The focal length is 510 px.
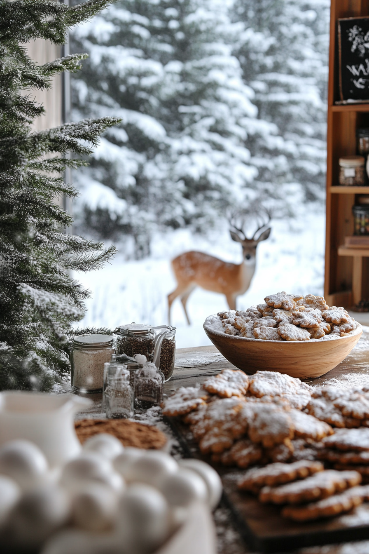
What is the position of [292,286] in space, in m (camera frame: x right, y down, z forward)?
(1.13, 0.10, 5.35)

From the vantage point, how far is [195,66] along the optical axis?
4.96 metres

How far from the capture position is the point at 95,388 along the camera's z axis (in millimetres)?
1051

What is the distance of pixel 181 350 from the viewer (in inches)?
57.8

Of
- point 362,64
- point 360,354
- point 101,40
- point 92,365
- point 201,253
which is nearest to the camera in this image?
point 92,365

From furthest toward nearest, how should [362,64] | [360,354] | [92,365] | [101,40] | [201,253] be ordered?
[101,40] > [201,253] > [362,64] > [360,354] > [92,365]

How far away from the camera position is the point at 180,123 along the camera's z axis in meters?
5.07

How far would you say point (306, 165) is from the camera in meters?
5.34

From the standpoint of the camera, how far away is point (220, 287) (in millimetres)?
3895

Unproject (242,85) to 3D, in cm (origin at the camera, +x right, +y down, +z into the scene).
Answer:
(58, -190, 509)

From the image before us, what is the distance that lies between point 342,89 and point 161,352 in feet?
5.49

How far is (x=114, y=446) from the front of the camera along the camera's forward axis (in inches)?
21.7

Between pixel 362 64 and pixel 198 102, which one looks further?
pixel 198 102

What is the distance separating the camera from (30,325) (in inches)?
40.1

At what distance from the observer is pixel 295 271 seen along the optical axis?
5367 mm

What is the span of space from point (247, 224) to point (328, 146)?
2920 mm

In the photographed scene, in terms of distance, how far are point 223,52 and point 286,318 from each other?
14.7 feet

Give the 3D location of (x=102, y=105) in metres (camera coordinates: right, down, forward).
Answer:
(-0.80, -1.67, 5.00)

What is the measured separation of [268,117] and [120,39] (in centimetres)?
164

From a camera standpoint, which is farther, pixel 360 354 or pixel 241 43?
pixel 241 43

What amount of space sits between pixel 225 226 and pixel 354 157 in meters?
2.98

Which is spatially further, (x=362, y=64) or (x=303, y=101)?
(x=303, y=101)

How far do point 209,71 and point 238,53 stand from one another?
384 mm
